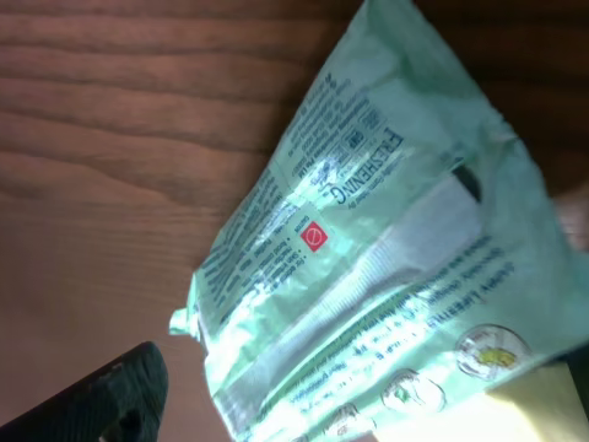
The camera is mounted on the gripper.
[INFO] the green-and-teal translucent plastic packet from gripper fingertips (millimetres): 29
